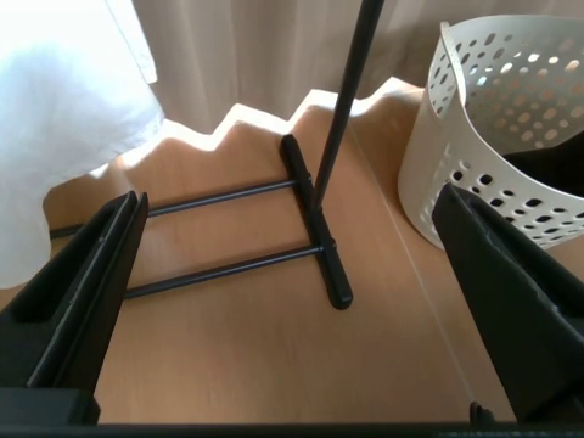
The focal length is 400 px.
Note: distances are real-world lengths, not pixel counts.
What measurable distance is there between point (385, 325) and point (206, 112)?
567mm

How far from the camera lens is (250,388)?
2.288 ft

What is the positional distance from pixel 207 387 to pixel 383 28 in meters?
0.765

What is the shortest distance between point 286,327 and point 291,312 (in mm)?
32

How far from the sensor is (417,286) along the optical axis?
0.811 metres

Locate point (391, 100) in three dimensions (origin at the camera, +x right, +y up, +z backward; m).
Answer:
(0.251, 0.305, -1.040)

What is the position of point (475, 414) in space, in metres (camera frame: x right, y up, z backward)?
(0.312, -0.335, -0.701)

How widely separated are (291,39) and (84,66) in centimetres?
42.7

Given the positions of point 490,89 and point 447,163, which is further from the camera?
point 490,89

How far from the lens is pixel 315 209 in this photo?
816mm

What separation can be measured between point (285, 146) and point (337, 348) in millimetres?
457

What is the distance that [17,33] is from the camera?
0.351 metres

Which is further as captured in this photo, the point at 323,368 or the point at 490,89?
the point at 490,89

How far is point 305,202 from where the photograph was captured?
0.846 meters

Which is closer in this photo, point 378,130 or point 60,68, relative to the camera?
point 60,68

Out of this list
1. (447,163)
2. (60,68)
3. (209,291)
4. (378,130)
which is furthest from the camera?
(378,130)

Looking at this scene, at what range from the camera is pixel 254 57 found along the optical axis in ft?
2.596

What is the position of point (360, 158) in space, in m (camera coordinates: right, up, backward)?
(0.158, 0.142, -0.950)

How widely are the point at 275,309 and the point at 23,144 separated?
50.6cm

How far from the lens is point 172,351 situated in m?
0.716

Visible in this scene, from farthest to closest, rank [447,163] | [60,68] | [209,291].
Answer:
[209,291] → [447,163] → [60,68]

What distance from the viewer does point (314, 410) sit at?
0.691 m

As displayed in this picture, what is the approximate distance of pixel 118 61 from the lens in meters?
0.432
